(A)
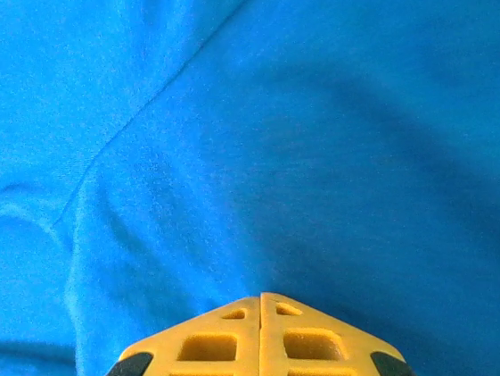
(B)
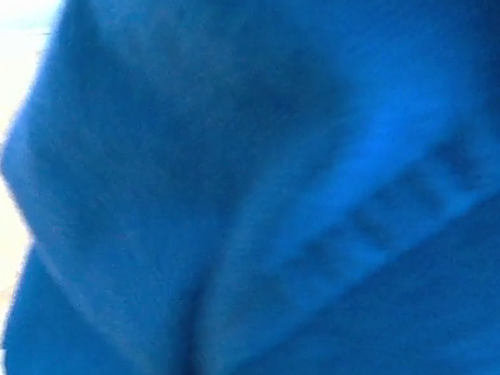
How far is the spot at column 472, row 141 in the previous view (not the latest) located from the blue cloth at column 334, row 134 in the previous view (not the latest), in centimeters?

3.1

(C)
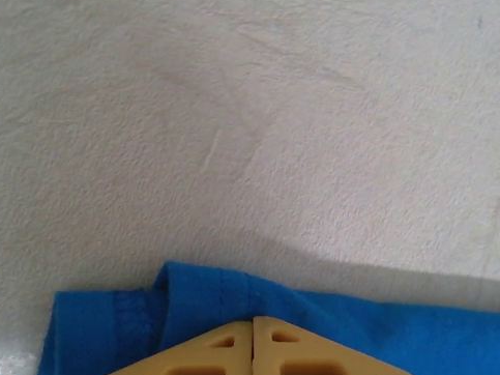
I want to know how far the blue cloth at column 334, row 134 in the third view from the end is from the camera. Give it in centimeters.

8.9

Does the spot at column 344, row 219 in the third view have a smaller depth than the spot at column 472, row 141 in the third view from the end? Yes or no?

No.

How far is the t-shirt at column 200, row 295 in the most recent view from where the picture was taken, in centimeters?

8.9

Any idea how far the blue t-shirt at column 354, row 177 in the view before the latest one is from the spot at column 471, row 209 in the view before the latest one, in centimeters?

1.4

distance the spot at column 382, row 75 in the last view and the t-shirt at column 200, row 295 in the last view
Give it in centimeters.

6.9

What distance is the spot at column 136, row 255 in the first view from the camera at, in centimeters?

12.1

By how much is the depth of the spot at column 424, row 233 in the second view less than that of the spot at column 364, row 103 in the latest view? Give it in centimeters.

3.9

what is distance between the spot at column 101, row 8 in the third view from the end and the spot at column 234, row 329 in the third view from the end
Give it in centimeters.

10.1

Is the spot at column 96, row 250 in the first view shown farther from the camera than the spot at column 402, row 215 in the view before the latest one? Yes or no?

Yes.

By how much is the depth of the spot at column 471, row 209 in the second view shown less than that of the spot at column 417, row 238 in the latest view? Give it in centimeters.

5.4

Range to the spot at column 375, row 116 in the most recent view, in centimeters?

10.3

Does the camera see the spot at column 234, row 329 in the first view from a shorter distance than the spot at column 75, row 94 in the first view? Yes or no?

Yes.

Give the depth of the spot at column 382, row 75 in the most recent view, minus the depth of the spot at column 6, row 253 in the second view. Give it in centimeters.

-21.8

